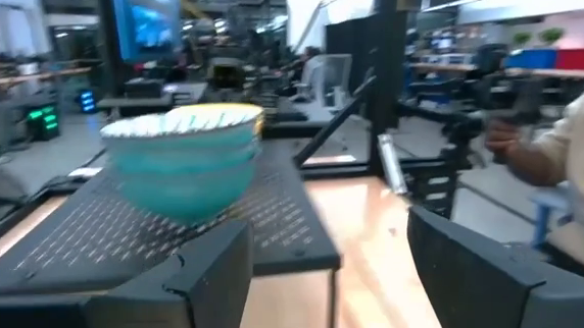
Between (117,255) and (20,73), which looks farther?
(20,73)

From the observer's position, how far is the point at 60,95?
391.5cm

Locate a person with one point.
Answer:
(581, 180)

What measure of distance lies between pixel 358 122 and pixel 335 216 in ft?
1.196

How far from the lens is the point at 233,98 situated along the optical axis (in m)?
0.556

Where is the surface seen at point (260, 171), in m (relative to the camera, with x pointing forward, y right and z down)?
(0.373, -0.035, 0.009)

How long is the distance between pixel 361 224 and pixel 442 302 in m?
0.494

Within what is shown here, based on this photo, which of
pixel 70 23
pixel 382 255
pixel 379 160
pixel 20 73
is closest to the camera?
pixel 382 255

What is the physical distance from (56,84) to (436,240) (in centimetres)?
476.3

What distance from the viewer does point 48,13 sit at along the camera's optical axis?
3.850 m

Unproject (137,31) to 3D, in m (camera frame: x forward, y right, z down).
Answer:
(1.041, -0.487, -0.420)

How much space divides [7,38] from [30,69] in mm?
525

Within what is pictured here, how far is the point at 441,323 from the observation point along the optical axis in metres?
0.086

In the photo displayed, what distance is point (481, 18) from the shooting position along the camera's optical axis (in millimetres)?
3893

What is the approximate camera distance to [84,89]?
4049 millimetres

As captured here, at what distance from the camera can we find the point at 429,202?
825 mm

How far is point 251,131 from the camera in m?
0.242

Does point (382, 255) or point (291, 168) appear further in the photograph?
point (382, 255)
